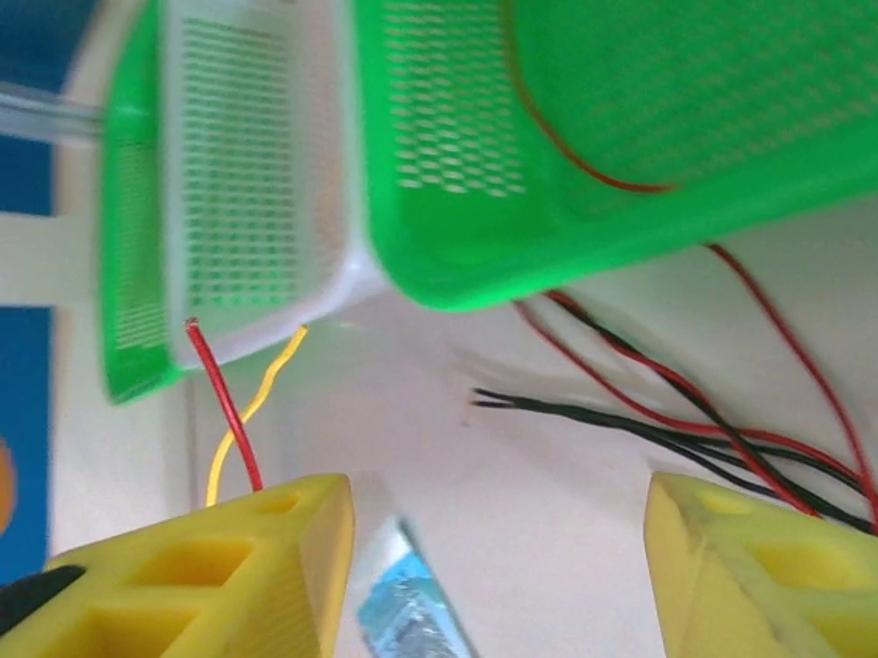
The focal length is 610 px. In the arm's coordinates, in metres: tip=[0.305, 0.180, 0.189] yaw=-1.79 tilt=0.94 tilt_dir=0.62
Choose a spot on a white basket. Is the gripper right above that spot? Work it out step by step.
White basket: pixel (266, 252)
Where the gripper would land: (850, 418)
Gap right in the picture ≈ -0.404 m
Gap up in the picture ≈ 0.101 m
Picture right, in the arm's axes = (cos(yaw), sin(yaw)) = (cos(-1.79), sin(-1.79)) = (-0.217, -0.976)
Picture up, in the arm's axes = (-sin(yaw), cos(yaw)) = (0.976, -0.217)
Move = gap right × picture right + gap up × picture up = -0.404 × (-0.217, -0.976) + 0.101 × (0.976, -0.217) = (0.186, 0.372) m
New position = tip + move = (0.305, 0.180) + (0.186, 0.372) = (0.491, 0.552) m
Length of the move = √(0.186² + 0.372²) = 0.416 m
Lined up (within 0.02 m)? 0.416 ≥ 0.02, so no
